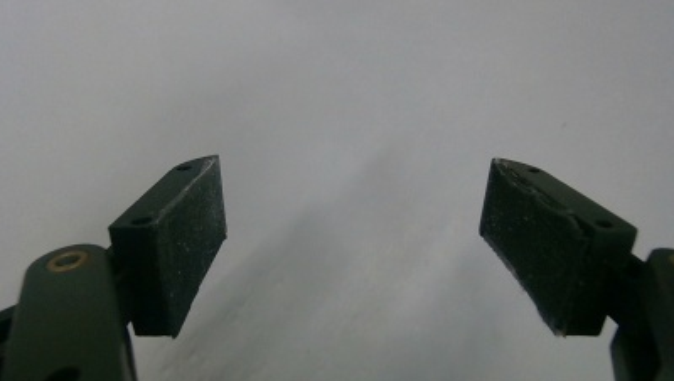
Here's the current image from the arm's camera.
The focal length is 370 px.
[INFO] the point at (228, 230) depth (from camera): 0.143 m
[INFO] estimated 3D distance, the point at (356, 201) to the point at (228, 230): 0.053 m
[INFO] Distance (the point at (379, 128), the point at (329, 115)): 0.024 m
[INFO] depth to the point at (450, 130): 0.172 m
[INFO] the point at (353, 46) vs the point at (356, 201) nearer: The point at (356, 201)
